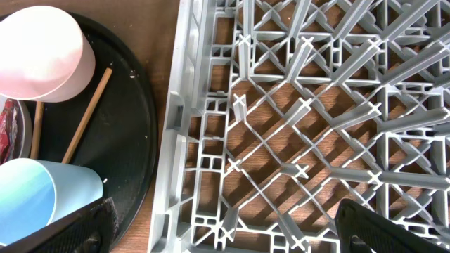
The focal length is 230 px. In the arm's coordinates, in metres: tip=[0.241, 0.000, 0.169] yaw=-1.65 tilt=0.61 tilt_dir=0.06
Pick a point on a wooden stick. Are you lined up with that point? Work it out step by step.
Wooden stick: pixel (100, 88)
Going straight down, the gripper lands at: (238, 181)
Offset right in the image ~ -0.180 m
Offset up in the image ~ 0.118 m
Image right, in the arm's axes = (cos(yaw), sin(yaw)) = (cos(-1.65), sin(-1.65)) = (-0.079, -0.997)
Image up, in the arm's axes = (-sin(yaw), cos(yaw)) = (0.997, -0.079)
Move = offset right * image right + offset up * image up = -0.180 * (-0.079, -0.997) + 0.118 * (0.997, -0.079) = (0.132, 0.170) m
Target = tip + move = (0.241, 0.000) + (0.132, 0.170) = (0.373, 0.170) m
Distance to move = sqrt(0.132**2 + 0.170**2) = 0.215 m
Lined up (within 0.02 m)? 0.215 >= 0.02, so no
